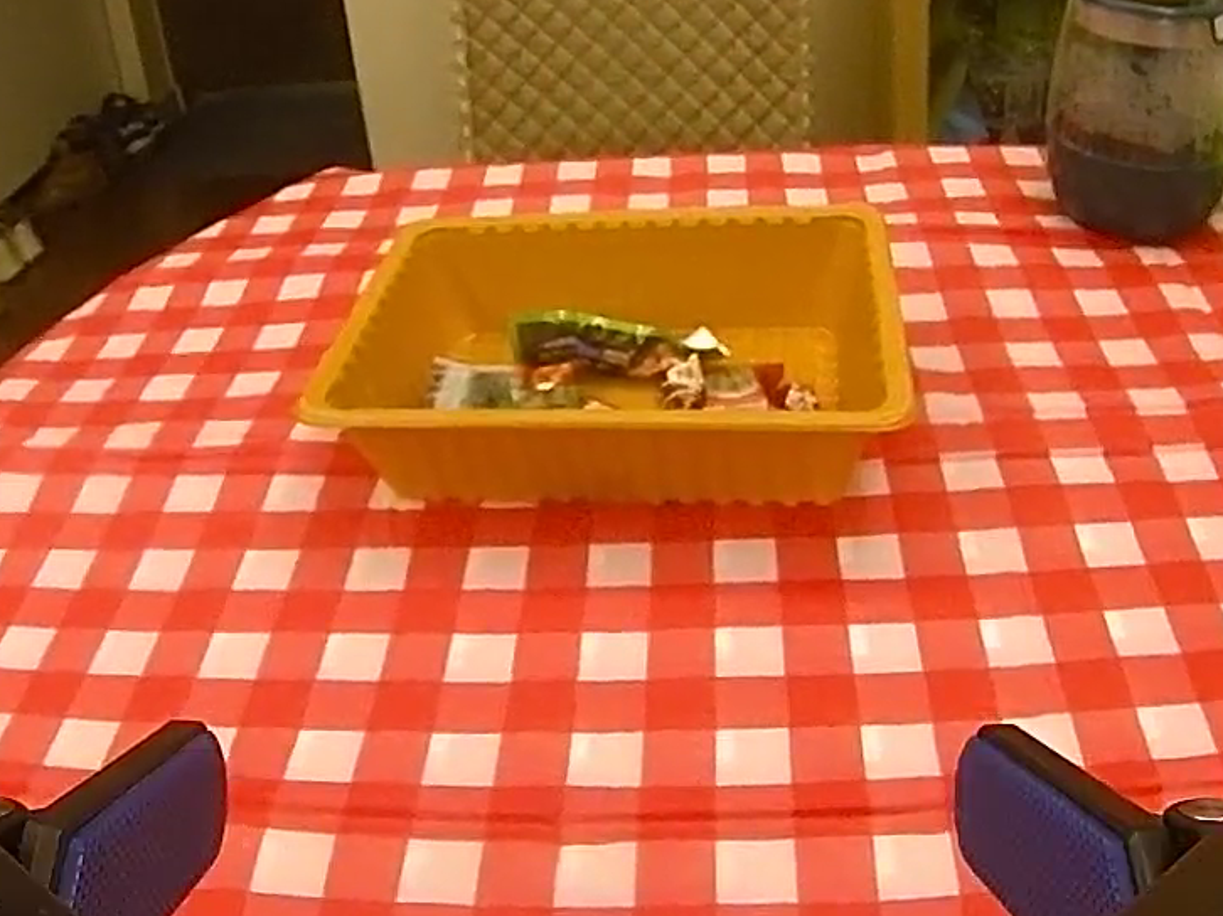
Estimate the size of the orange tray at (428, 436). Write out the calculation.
Actual span ≈ 28.5 cm
Opposite edges: (318, 362), (909, 354)
Span in the image = sqrt((909 - 318)^2 + (362 - 354)^2) = 591 px
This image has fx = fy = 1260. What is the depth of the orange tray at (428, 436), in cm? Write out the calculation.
Distance from the camera = focal length * actual span / span in the image = 1260 * 28.5 / 591 = 60.8 cm
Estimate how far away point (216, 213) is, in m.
2.896
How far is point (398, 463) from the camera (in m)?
0.599
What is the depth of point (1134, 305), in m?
0.712
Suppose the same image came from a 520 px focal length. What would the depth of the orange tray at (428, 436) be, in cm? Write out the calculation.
Distance from the camera = focal length * actual span / span in the image = 520 * 28.5 / 591 = 25.1 cm
